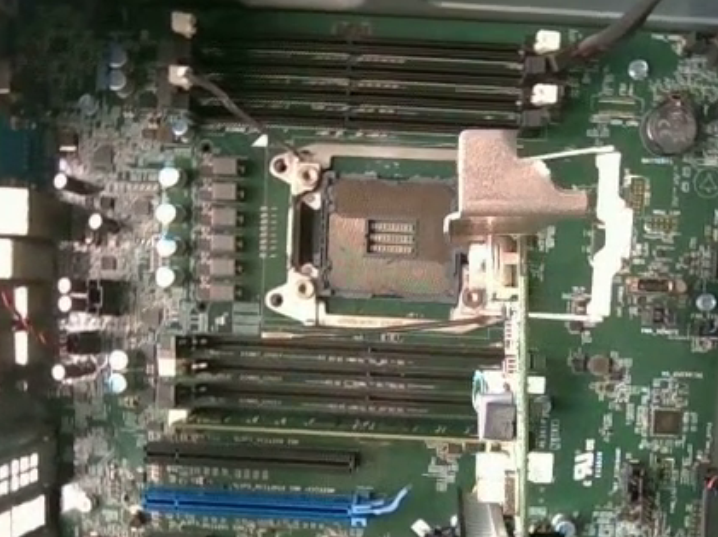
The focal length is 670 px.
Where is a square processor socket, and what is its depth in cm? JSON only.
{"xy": [384, 248], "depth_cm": 28.1}
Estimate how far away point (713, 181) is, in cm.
28.1
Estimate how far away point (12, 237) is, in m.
0.26
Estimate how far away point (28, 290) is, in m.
0.27
